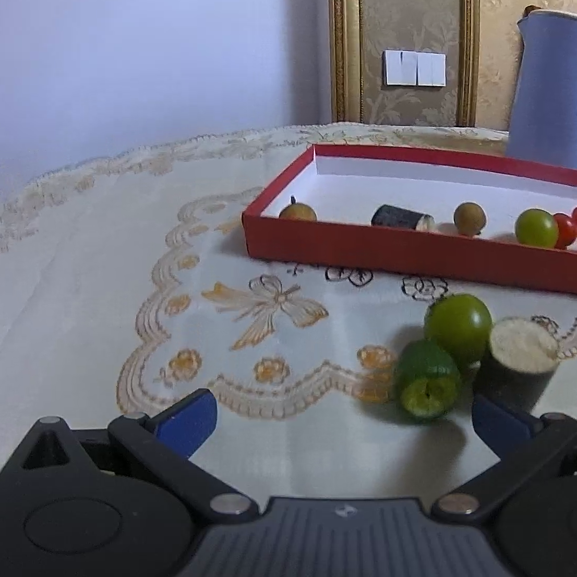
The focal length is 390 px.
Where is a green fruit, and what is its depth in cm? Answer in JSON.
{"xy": [427, 376], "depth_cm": 14.8}
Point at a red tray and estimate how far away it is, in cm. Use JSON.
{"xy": [345, 181], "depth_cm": 38.3}
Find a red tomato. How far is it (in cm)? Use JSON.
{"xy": [568, 230], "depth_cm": 26.9}
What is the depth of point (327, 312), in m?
0.219
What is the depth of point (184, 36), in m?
0.685
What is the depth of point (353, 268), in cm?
25.7
